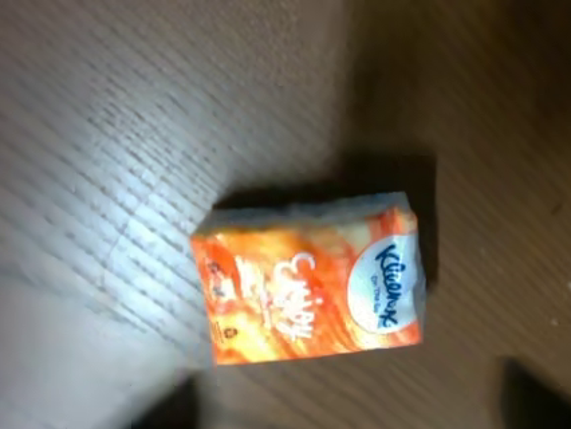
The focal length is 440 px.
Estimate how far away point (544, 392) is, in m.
0.076
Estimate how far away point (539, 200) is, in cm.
16.3
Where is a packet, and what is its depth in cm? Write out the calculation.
Pixel: (311, 270)
Opposite edges: (202, 289), (421, 268)
Apparent size = sqrt((421 - 202)**2 + (289 - 268)**2) = 220 px
True size ~ 7.1 cm
Depth = focal length * true size / apparent size = 440 * 7.1 / 220 = 14.2 cm
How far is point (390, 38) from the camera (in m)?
0.137
